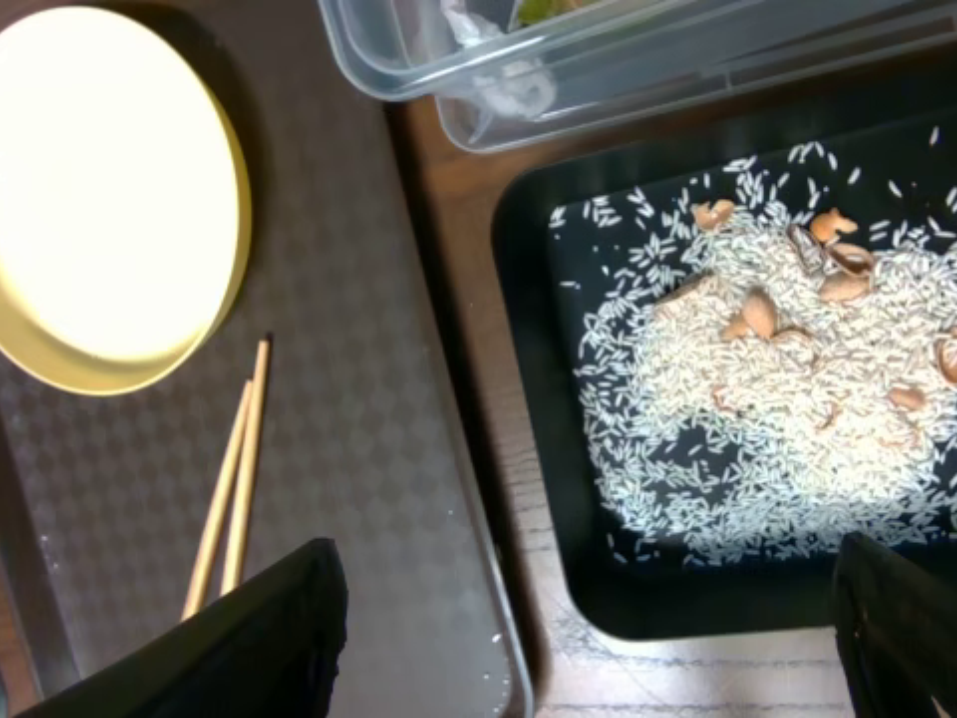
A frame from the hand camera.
What left-right shift would put the TCP in line with the yellow plate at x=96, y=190? Reply in plain English. The TCP must translate sideways to align with the yellow plate, by 25.0 cm to the left.
If the hand keeps moving straight where it points, how far until the fingertips are level with the yellow plate? Reply in plain English. The forward offset of the yellow plate from the gripper's fingertips along the approach axis is 26.3 cm.
For the hand to aim right at the yellow plate, up or down according to its camera? Reply in plain English. Judging by the wrist camera, the tool tip reaches alignment with the yellow plate by moving up.
